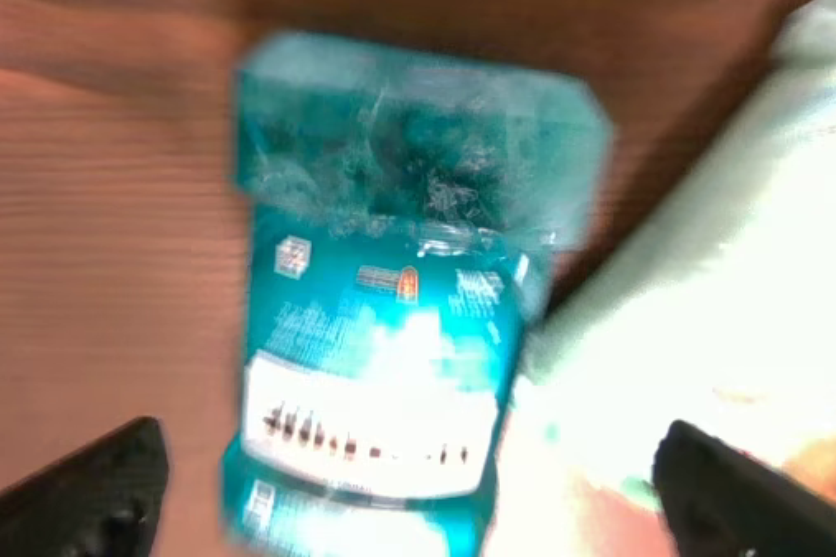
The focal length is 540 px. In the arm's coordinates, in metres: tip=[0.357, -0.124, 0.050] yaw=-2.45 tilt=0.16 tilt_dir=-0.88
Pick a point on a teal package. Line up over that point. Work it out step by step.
Teal package: pixel (386, 308)
Going straight down, the gripper lands at: (402, 383)
Offset right in the picture ~ -0.004 m
Offset up in the picture ~ 0.017 m
Picture right, in the arm's axes = (cos(yaw), sin(yaw)) = (cos(-2.45), sin(-2.45)) = (-0.770, -0.638)
Picture up, in the arm's axes = (-sin(yaw), cos(yaw)) = (0.638, -0.770)
Move = offset right * picture right + offset up * picture up = -0.004 * (-0.770, -0.638) + 0.017 * (0.638, -0.770) = (0.014, -0.011) m
Target = tip + move = (0.357, -0.124) + (0.014, -0.011) = (0.371, -0.135) m
Distance to move = sqrt(0.014**2 + (-0.011)**2) = 0.018 m
Lined up before moving (within 0.02 m)? 0.018 < 0.02, so yes
